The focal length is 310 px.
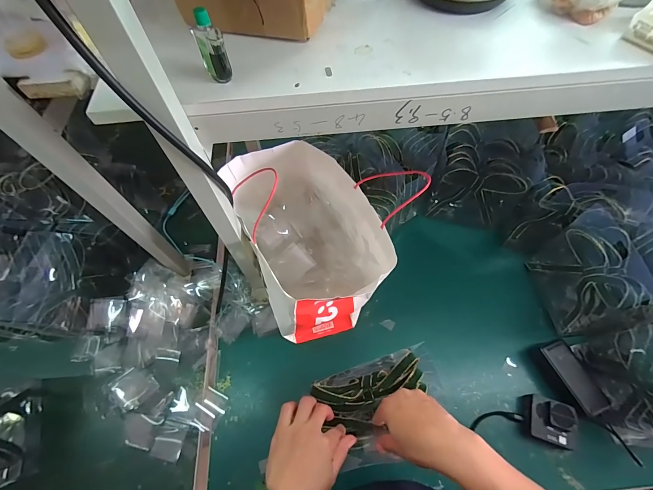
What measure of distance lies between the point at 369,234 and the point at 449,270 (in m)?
0.252

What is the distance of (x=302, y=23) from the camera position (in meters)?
0.358

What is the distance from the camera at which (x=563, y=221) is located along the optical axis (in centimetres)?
72.1

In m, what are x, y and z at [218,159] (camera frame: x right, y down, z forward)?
(-0.328, -0.260, 0.958)

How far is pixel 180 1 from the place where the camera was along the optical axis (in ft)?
1.240

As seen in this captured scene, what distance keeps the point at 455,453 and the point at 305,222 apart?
52.1 cm

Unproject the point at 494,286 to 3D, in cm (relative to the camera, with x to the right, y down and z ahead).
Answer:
(38.7, 9.5, 72.5)

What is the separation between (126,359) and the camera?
0.659 meters

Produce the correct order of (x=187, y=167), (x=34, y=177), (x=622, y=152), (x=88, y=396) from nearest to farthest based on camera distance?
(x=187, y=167)
(x=34, y=177)
(x=88, y=396)
(x=622, y=152)

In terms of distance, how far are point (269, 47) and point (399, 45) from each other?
6.12 inches

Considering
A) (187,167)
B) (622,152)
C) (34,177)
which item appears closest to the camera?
(187,167)

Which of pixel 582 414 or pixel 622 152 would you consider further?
pixel 622 152

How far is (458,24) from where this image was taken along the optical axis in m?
0.401

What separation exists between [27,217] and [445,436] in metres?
0.865

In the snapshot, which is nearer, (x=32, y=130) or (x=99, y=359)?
(x=32, y=130)

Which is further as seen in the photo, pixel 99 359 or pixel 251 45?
pixel 99 359

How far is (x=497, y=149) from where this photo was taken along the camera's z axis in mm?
743

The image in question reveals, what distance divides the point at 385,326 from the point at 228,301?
1.160ft

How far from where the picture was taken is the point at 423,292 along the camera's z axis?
0.712 m

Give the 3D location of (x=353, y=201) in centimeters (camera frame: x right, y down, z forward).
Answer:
(5.2, -8.5, 61.9)

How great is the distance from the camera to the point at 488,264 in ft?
2.476

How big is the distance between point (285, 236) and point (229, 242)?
0.193 metres

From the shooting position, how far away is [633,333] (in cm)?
54.9
